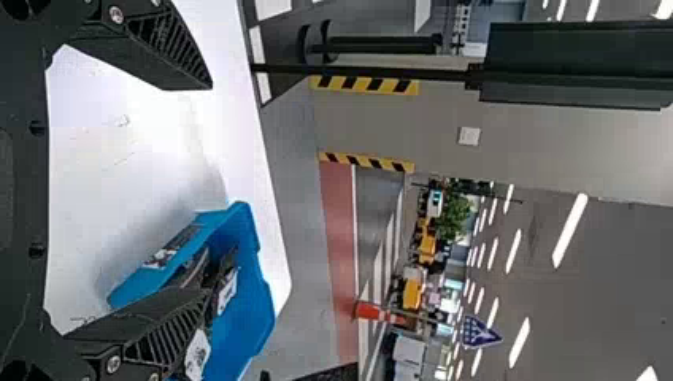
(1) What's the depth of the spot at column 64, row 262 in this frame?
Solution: Approximately 0.36 metres
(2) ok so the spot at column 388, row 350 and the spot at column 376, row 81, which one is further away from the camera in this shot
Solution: The spot at column 388, row 350
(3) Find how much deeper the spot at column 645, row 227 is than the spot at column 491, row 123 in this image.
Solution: Approximately 1.10 metres
